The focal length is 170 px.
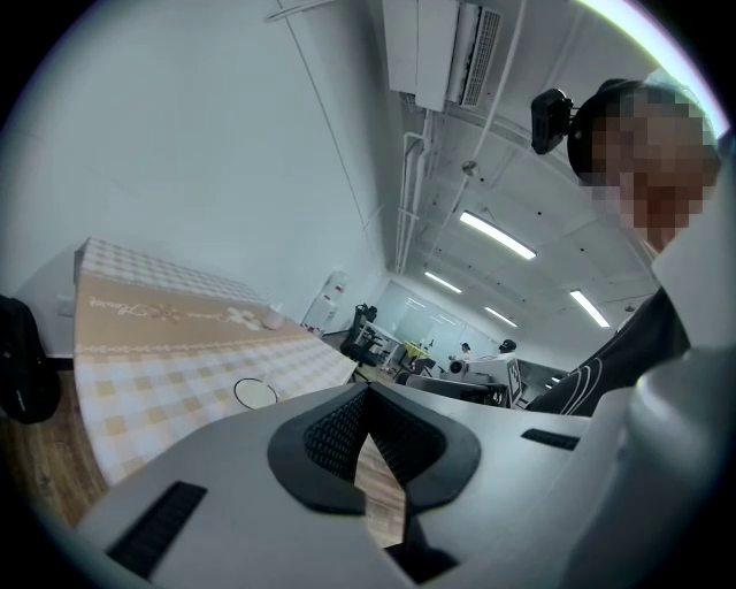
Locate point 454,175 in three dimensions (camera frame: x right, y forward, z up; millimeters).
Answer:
(1419, 2328, 1972)

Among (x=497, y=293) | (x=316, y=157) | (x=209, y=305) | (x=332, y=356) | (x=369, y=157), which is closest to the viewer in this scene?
(x=209, y=305)

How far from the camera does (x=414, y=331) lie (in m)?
4.890

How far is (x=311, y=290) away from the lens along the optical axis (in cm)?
218.8

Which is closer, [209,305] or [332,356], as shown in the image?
[209,305]

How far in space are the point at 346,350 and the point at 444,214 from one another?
3425 millimetres

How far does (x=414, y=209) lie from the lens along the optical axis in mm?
2419

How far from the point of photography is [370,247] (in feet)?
10.995

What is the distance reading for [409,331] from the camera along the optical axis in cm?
490.8

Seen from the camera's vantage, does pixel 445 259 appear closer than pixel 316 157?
No

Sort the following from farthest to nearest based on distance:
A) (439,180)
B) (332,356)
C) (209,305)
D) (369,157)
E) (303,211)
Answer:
(439,180)
(369,157)
(303,211)
(332,356)
(209,305)

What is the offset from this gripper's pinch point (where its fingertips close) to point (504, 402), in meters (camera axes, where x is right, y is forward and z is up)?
(0.152, 0.044, -0.071)

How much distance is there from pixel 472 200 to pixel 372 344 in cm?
294.6

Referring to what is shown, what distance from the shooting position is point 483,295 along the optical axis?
4.803 metres

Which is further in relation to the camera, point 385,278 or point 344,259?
point 385,278

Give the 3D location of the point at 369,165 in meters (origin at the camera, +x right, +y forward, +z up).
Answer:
(0.023, 1.821, 1.595)

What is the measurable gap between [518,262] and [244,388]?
466.2 cm

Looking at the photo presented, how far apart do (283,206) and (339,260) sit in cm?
136.3

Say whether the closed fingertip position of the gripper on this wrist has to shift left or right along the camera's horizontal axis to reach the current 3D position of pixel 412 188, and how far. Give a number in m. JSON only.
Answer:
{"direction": "right", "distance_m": 0.616}

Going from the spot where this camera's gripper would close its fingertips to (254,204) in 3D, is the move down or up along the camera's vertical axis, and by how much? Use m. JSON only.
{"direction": "up", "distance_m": 0.658}

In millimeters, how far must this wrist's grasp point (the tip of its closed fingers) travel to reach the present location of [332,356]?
823

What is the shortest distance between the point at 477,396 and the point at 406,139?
7.089 feet

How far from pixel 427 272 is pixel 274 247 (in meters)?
4.440

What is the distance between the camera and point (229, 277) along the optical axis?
3.398ft

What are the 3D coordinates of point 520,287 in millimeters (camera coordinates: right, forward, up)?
(4071, 3761, 237)

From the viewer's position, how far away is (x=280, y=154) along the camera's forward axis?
0.885 m

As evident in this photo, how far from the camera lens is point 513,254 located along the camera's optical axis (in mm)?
3032
